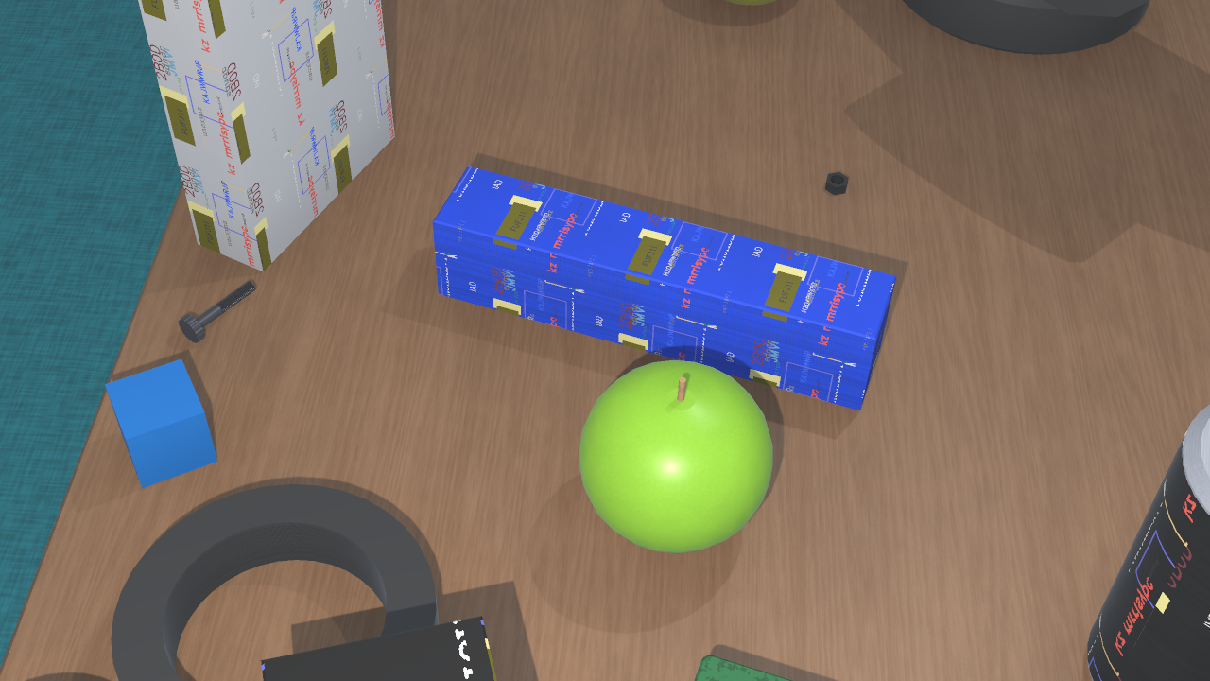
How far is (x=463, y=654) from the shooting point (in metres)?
0.439

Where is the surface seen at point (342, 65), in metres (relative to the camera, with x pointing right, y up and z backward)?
(-0.114, 0.119, -0.665)

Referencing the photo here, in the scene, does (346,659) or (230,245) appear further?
(230,245)

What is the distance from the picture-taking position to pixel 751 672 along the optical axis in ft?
1.652

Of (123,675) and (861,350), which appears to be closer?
(123,675)

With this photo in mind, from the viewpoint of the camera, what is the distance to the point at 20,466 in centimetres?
162.7

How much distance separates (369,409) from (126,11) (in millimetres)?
1730

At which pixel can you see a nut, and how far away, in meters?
(837, 180), 0.715 meters

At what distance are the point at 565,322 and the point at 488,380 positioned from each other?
43 millimetres

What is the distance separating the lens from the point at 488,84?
0.760 metres

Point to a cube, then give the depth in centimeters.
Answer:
(162,423), 57.3 centimeters

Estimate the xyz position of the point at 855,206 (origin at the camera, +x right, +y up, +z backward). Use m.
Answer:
(0.116, 0.062, -0.706)

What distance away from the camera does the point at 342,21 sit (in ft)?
2.138

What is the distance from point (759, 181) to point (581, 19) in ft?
0.492

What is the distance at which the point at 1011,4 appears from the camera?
2.501ft

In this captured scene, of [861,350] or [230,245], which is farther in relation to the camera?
[230,245]

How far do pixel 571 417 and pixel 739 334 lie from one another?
0.076 meters

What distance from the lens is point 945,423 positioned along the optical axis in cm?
62.0

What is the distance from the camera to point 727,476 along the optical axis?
53.3cm
